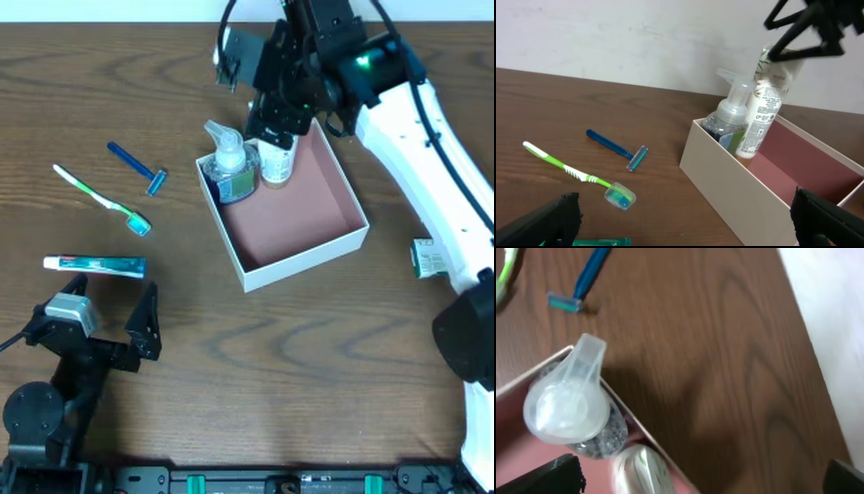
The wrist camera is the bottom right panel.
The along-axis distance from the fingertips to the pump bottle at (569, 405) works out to 70mm.
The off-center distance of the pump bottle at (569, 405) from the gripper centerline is 82mm left.
